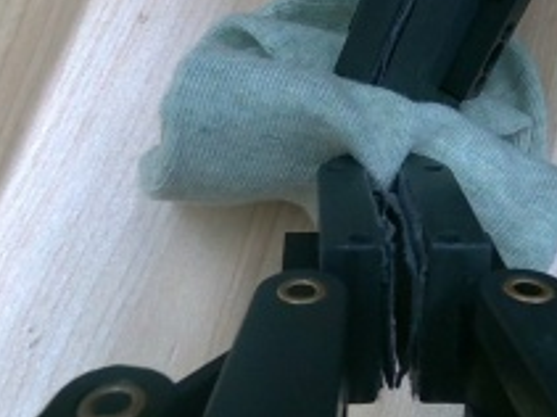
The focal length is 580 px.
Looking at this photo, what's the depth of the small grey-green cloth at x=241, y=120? The small grey-green cloth at x=241, y=120 sits about 8.7 centimetres away.
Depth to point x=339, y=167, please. Roughly 8.9 centimetres.
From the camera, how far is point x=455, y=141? The depth is 8.8 centimetres.
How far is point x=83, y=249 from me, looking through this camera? Roughly 13.6 centimetres from the viewpoint.
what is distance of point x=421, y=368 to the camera Approximately 7.6 centimetres.
